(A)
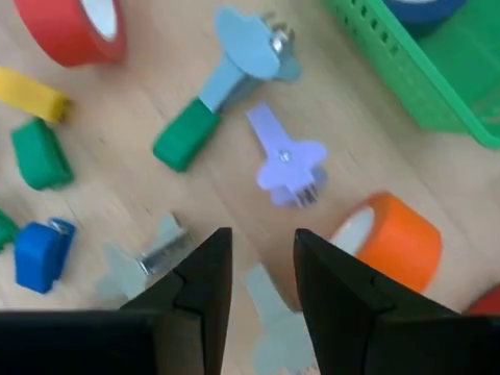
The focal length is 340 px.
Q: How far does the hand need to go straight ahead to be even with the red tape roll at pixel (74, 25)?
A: Roughly 6.5 cm.
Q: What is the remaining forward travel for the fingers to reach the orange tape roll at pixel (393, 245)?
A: Roughly 1.4 cm.
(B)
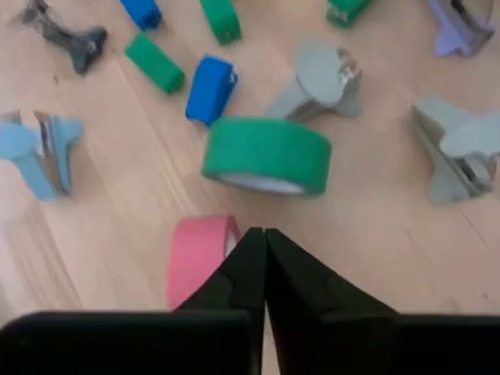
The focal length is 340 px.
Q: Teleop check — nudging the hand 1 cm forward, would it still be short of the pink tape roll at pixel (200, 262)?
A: Yes.
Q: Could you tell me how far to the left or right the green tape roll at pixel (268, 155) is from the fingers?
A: 0.3 cm right.
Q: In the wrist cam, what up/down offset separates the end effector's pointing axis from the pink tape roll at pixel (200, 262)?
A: 2.2 cm down.
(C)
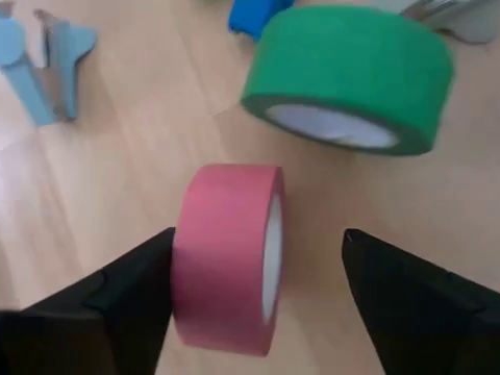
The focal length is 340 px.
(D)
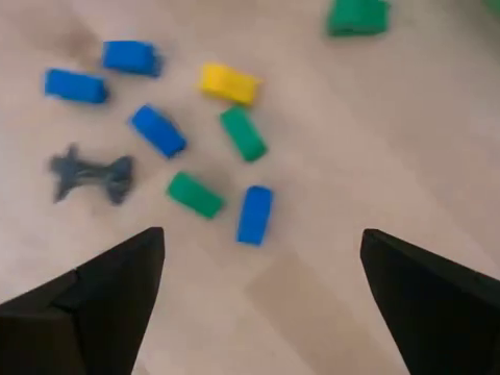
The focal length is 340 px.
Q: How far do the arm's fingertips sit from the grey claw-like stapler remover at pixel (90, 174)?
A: Roughly 18.0 cm.
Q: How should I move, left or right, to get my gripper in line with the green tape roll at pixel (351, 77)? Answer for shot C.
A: Right.
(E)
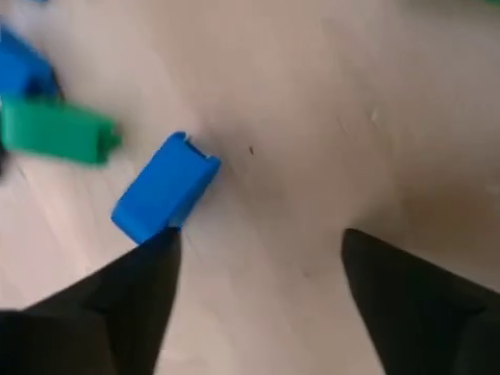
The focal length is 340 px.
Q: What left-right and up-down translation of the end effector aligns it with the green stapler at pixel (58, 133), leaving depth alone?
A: 7.1 cm left; 3.3 cm up.
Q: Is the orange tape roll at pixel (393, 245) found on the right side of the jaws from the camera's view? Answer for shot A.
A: Yes.
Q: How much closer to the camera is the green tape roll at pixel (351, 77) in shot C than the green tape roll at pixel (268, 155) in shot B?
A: 5.9 cm.
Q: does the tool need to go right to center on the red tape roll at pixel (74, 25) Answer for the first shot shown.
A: No.
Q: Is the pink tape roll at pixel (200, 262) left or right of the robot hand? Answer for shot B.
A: Left.
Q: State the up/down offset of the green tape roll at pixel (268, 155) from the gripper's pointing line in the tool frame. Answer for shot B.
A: 1.9 cm up.
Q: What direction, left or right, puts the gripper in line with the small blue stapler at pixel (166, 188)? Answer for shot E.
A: Left.
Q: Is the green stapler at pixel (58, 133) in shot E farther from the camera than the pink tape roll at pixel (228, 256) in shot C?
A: Yes.
